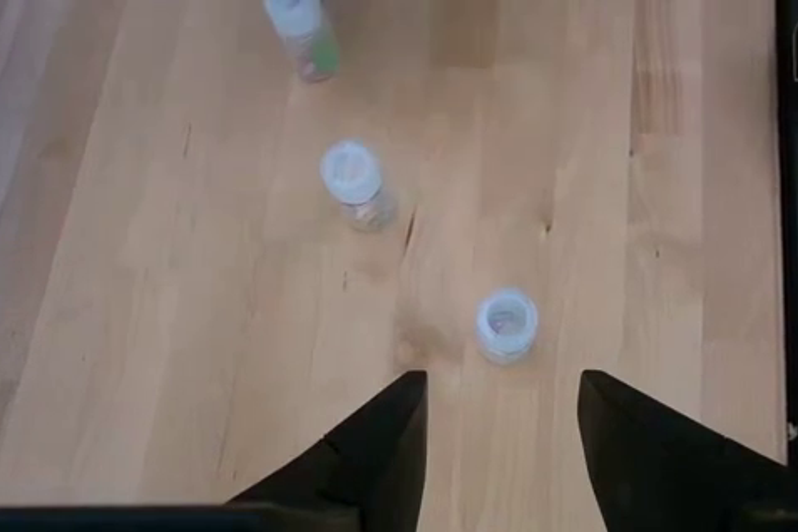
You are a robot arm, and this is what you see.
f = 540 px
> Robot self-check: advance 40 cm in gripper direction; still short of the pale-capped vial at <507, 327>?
No
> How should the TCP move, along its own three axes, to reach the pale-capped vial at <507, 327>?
Right: 1.9 cm, down: 5.3 cm, forward: 17.0 cm
